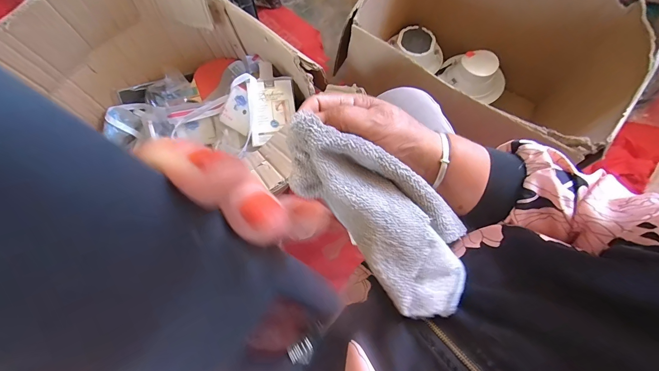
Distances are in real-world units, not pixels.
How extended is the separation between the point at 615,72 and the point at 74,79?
1.224 metres

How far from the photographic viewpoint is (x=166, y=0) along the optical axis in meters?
0.621

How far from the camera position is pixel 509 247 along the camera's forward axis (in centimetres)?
24.0

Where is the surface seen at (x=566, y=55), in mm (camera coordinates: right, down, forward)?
(627, -344, 815)

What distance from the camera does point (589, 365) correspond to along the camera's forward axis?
0.485ft

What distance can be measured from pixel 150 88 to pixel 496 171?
2.530 ft

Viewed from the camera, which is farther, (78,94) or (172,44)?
(172,44)

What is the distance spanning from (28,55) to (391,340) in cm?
70.9

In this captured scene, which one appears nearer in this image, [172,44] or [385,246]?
[385,246]

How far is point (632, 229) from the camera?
0.230 m

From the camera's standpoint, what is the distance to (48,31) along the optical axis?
0.523 m

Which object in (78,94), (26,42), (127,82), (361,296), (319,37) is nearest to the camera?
(361,296)

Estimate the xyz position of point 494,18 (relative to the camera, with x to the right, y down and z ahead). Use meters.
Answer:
(0.476, -0.482, 0.891)

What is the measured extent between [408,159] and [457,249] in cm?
9.3

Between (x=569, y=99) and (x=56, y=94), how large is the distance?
1287 millimetres

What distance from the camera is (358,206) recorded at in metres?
0.241

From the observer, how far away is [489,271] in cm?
23.6

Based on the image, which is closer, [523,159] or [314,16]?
[523,159]

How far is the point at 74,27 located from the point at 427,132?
0.667 meters

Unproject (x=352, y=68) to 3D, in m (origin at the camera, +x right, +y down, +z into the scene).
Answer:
(0.051, -0.256, 0.671)

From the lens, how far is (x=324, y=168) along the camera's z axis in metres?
0.240

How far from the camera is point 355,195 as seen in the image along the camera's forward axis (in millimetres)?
242

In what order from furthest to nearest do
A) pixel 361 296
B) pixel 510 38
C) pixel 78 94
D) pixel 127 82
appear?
1. pixel 510 38
2. pixel 127 82
3. pixel 78 94
4. pixel 361 296
